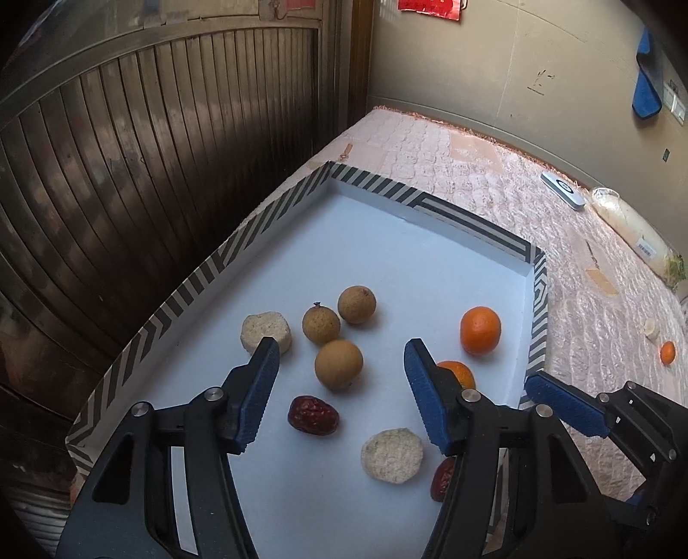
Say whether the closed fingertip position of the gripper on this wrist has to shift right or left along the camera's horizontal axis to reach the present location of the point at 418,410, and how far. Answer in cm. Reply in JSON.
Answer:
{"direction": "right", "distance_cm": 4.6}

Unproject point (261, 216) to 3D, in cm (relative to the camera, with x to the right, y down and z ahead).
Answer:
(-6.0, -4.9, 19.0)

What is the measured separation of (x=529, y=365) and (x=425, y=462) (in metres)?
0.092

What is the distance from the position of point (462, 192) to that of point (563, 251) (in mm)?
154

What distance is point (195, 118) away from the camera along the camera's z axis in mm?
237

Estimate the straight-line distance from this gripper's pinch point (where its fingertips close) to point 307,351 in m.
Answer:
0.038

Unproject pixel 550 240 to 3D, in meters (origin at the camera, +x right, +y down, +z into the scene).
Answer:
(0.264, -0.051, 0.254)

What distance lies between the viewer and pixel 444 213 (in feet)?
0.709

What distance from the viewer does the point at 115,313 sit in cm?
21.0

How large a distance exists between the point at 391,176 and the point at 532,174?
31.2 cm

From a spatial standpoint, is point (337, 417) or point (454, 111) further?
point (454, 111)

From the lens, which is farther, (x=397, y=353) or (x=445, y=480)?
(x=397, y=353)

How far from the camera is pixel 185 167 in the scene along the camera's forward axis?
0.846 ft

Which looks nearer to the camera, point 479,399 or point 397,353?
point 479,399

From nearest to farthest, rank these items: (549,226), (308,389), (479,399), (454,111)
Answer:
(479,399)
(308,389)
(549,226)
(454,111)

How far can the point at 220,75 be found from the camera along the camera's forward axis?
0.235 metres

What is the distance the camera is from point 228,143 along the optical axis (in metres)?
0.315

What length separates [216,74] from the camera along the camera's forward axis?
9.05 inches

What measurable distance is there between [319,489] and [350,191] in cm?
24.5

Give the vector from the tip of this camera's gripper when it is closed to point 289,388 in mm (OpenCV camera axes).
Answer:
(-30, 29, 16)

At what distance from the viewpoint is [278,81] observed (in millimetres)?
348

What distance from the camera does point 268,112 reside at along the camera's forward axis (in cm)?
36.5

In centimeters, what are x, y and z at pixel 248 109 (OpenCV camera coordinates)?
(-13.8, -25.7, 31.8)

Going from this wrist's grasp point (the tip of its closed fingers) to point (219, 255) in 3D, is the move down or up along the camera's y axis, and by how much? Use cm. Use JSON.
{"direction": "up", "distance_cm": 5.2}

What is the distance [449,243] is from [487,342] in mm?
111

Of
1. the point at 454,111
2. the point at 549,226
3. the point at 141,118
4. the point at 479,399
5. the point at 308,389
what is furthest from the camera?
the point at 454,111

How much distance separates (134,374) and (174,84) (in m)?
0.281
